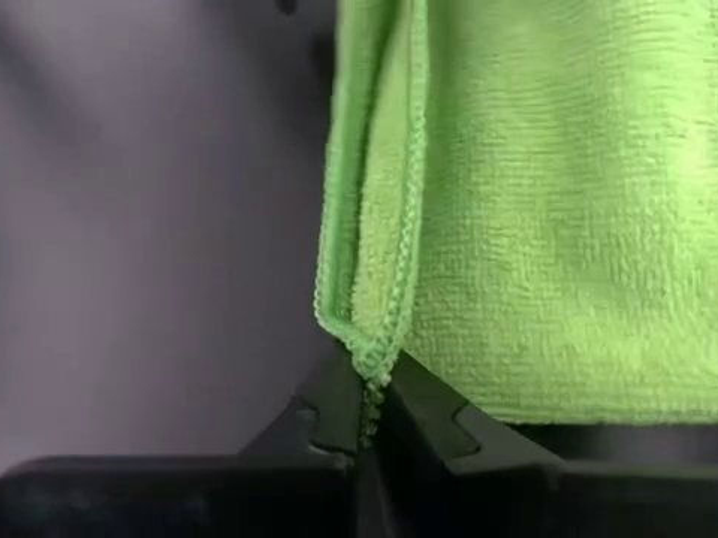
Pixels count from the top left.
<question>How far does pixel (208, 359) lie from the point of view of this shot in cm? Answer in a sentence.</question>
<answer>From the viewpoint of this photo, pixel (208, 359) is 14.0 centimetres away.</answer>
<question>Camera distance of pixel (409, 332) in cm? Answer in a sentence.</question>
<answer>Pixel (409, 332) is at a depth of 12.1 centimetres.</answer>
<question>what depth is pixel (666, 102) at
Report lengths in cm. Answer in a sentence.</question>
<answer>The camera's distance to pixel (666, 102) comes out to 12.2 centimetres.</answer>
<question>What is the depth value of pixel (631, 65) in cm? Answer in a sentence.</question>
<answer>Relative to the camera, pixel (631, 65) sits at a depth of 12.6 centimetres.</answer>
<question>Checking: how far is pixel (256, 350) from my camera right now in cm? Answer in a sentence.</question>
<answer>The depth of pixel (256, 350) is 13.6 centimetres.</answer>
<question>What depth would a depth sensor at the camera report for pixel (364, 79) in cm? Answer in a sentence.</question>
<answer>Measured from the camera, pixel (364, 79) is 14.0 centimetres away.</answer>
